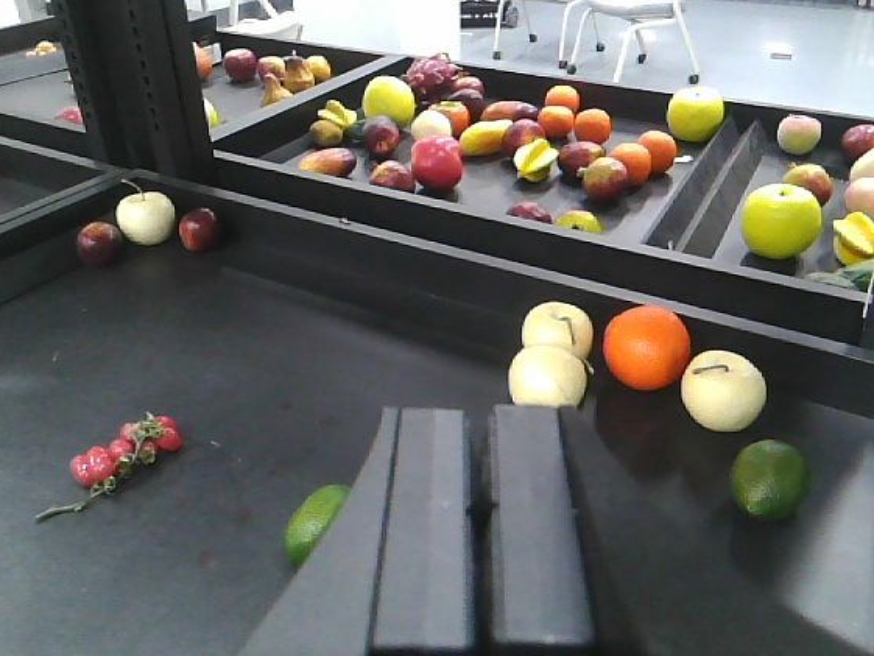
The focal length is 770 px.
- Measure the width of the orange @ (647, 340) from the image. Answer in millimetres.
- 91 mm.
- Check which of the lime @ (771, 476) and the orange @ (647, 340) is farther from the camera.
- The orange.
